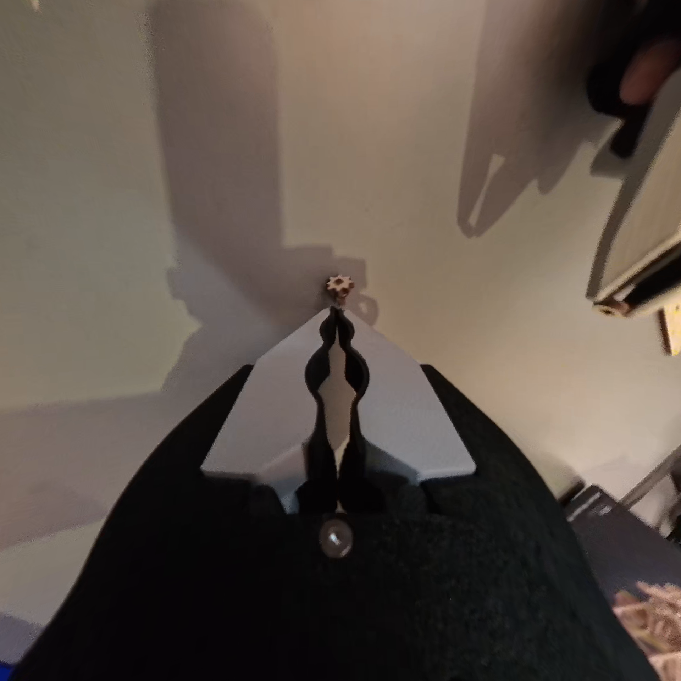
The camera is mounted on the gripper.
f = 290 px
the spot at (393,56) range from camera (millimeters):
133
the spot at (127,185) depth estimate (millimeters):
121
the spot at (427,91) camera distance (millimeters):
141
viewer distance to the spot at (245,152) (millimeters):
129
